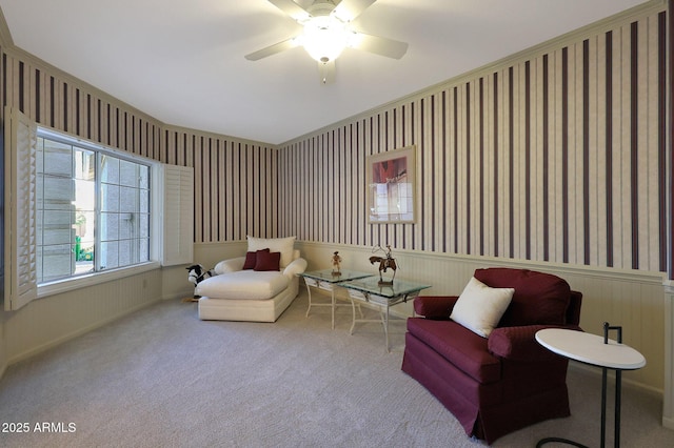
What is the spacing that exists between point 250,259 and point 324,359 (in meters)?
2.30

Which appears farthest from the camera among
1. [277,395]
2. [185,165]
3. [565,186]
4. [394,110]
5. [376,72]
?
[185,165]

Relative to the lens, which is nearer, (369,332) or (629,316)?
(629,316)

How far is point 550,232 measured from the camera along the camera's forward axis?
2.59 m

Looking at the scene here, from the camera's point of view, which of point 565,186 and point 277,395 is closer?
point 277,395

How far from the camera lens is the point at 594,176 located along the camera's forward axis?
235cm

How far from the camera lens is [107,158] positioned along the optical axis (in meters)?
3.73

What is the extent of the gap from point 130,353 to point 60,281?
1.11 metres

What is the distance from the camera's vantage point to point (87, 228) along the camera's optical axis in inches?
138

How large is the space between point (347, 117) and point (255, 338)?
10.3 feet

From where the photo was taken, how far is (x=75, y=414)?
6.22ft

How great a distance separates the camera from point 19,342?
261cm

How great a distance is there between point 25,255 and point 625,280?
4.75m

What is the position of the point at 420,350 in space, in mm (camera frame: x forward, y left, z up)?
(2256, -627, -951)

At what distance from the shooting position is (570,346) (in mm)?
1456

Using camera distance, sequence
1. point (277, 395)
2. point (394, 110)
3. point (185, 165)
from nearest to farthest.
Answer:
point (277, 395)
point (394, 110)
point (185, 165)

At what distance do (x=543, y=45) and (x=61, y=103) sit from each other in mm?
4512

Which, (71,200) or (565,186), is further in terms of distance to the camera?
(71,200)

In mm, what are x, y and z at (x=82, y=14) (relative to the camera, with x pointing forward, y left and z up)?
(2115, 1787, 1476)

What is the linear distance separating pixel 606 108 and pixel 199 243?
518 centimetres

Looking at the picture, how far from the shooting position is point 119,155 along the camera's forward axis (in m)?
3.82

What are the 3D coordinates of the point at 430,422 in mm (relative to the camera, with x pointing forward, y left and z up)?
(1853, -573, -1221)

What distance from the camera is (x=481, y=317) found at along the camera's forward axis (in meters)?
2.05
